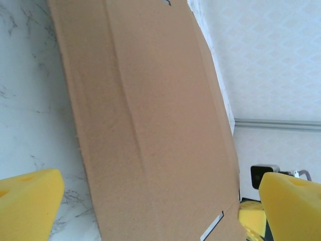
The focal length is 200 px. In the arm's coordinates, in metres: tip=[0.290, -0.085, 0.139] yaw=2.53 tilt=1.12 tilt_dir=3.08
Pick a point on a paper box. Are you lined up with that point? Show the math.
Paper box: pixel (151, 126)
Spot straight below the gripper: (26, 151)
Gap right in the picture: about 0.064 m
Gap up in the picture: about 0.022 m
Picture right, in the arm's axes = (cos(yaw), sin(yaw)) = (cos(2.53), sin(2.53)) = (-0.819, 0.574)
Picture up, in the arm's axes = (-sin(yaw), cos(yaw)) = (-0.574, -0.819)
Move = gap right * picture right + gap up * picture up = 0.064 * (-0.819, 0.574) + 0.022 * (-0.574, -0.819) = (-0.065, 0.019) m
Goal = tip + move = (0.290, -0.085) + (-0.065, 0.019) = (0.225, -0.066) m
Distance to move = sqrt((-0.065)^2 + 0.019^2) = 0.068 m
Lined up (within 0.02 m)? 0.068 >= 0.02, so no
